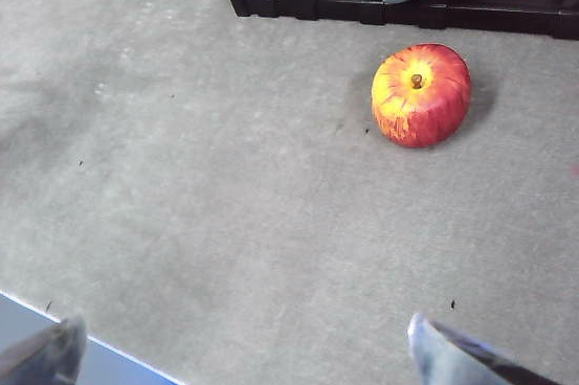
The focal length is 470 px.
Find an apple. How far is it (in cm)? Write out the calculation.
Location: (422, 86)
Opposite edges: (421, 44), (421, 146)
Apparent span = 146 − 44 = 102 px
Physical span ≈ 7.4 cm
Depth = focal length × physical span / apparent span = 470 × 7.4 / 102 = 34.1 cm
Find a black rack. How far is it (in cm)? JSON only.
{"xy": [529, 9], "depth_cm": 38.2}
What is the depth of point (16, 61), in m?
0.630
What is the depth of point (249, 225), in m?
0.407
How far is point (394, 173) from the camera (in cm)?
38.4
